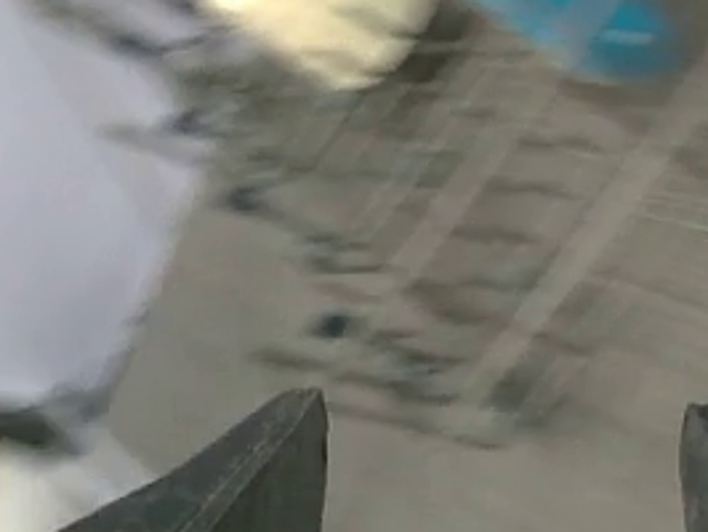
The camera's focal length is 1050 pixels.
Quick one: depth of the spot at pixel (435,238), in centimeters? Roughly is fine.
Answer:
56
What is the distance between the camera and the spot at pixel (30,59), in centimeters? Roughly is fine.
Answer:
74
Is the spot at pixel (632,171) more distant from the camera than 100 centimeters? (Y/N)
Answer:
N
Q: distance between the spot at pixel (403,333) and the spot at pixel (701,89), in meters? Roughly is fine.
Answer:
0.20
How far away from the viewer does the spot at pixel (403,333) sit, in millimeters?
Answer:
564
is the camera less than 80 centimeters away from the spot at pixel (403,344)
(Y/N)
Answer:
Y
